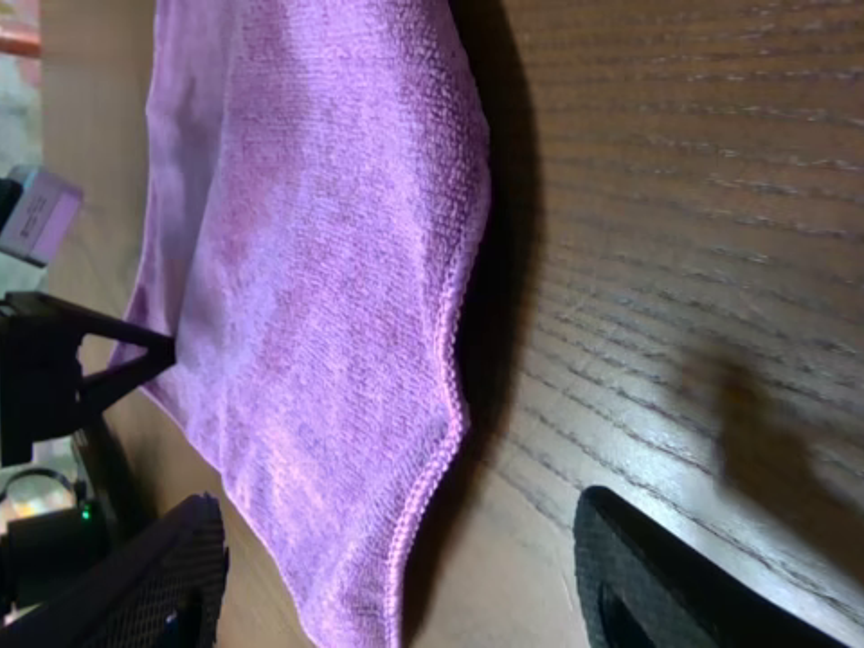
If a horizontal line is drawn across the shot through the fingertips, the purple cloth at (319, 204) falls above it.
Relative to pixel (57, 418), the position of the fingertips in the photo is lower.
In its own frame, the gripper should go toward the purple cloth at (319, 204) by 2.3 cm left and 2.7 cm up.
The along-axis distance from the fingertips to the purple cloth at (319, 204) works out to 11.6 cm.
